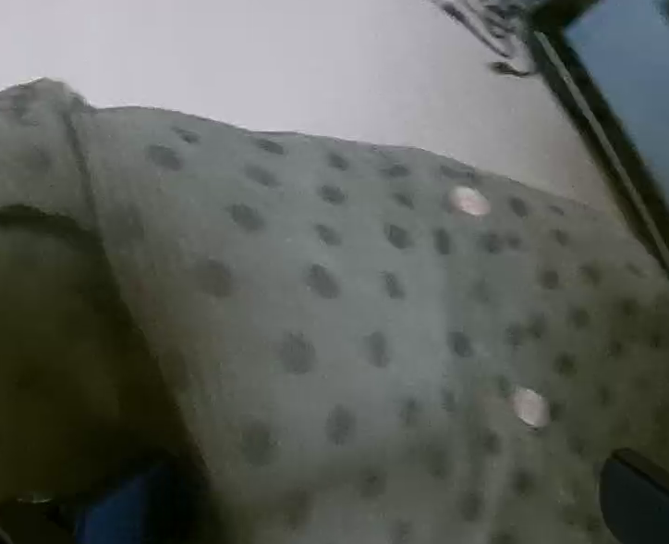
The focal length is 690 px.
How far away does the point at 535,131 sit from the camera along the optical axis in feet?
1.655

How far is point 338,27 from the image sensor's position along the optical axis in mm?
396

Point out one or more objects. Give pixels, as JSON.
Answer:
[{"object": "olive-green ribbed cardigan", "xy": [348, 325]}]

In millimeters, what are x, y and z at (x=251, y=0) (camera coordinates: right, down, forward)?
(-47, -148, 353)

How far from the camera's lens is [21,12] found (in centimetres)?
24.4

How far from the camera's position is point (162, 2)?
11.92 inches

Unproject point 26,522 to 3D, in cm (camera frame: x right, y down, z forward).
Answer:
(-4.4, 3.5, 8.5)

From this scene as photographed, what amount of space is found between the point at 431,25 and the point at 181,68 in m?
0.261

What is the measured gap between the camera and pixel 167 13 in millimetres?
301

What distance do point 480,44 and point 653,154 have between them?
0.168 m

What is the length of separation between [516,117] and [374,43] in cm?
14.2

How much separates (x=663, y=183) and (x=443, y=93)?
0.207 metres

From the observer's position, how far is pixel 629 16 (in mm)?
524

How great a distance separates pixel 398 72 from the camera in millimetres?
412

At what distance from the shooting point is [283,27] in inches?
14.03
